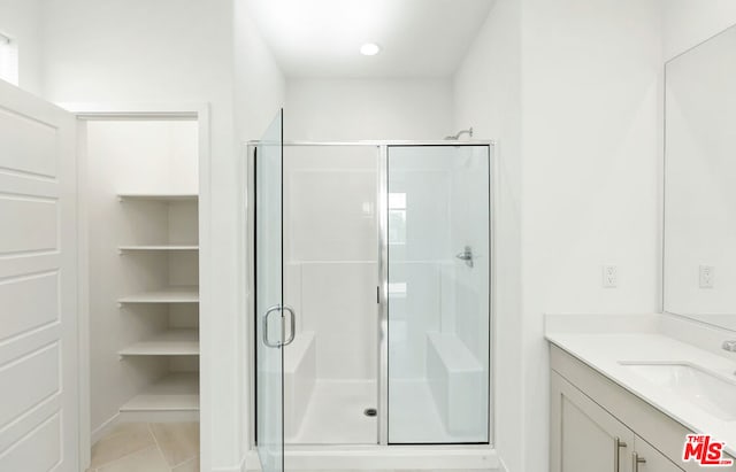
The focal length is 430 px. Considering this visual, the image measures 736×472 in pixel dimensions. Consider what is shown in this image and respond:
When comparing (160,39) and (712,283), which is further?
(160,39)

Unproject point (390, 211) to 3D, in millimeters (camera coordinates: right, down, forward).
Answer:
(137, -148, 2631)

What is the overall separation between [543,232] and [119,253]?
300 centimetres

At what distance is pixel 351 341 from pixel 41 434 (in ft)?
7.07

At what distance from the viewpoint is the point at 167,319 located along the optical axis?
3.86 m

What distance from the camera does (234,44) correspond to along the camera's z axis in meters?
2.33

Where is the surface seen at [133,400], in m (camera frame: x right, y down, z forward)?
(-1.80, 1.27, 3.31)

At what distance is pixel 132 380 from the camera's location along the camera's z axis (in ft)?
11.0

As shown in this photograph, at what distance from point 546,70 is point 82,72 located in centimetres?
246

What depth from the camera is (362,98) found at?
13.0ft

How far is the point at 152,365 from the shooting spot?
11.8 feet

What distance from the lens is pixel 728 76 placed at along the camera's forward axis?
1710mm

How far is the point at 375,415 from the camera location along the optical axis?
3021mm

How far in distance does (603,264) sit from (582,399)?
2.24 feet

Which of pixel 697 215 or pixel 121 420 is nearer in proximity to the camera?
pixel 697 215

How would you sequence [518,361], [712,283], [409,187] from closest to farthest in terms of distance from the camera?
[712,283], [518,361], [409,187]

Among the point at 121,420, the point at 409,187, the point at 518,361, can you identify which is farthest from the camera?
the point at 121,420

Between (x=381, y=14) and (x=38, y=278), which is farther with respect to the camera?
(x=381, y=14)

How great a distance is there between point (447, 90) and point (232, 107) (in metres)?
2.30

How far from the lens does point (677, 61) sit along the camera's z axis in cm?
198

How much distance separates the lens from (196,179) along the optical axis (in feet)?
12.1

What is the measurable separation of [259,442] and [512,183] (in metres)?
2.01

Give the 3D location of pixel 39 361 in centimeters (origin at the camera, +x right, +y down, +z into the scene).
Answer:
(-160, 61, 209)
